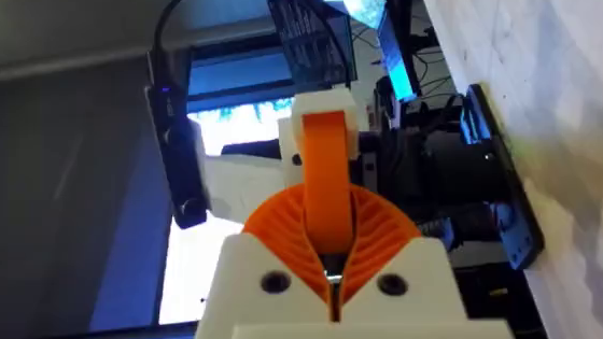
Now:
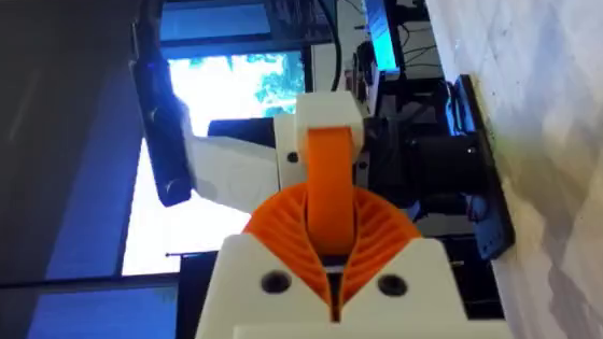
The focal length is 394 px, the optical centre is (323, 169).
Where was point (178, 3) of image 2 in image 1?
[205, 60]
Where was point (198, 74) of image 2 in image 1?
[229, 126]
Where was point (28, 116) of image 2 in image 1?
[71, 176]
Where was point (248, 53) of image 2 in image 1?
[272, 100]
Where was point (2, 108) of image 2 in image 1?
[48, 169]
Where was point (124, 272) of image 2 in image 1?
[161, 321]
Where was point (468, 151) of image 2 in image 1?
[486, 157]
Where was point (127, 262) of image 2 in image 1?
[163, 311]
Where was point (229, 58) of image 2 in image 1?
[257, 107]
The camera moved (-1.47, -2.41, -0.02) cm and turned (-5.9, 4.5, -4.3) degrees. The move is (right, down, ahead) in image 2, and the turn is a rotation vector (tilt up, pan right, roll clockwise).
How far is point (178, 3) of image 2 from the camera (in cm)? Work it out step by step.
Match in image 1: (205, 60)
Lens distortion: small
With the camera's turn undone = (205, 60) rotated by (5.9, -4.5, 4.3) degrees = (176, 1)
Parallax in x = 176 − 178 = -2 px, too small to triangulate
Depth ≈ 297.6 cm
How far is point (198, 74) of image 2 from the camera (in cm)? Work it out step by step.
Match in image 1: (229, 126)
Lens distortion: small
With the camera's turn undone = (229, 126) rotated by (5.9, -4.5, 4.3) degrees = (199, 74)
Parallax in x = 199 − 198 = 1 px, too small to triangulate
Depth ≈ 293.3 cm
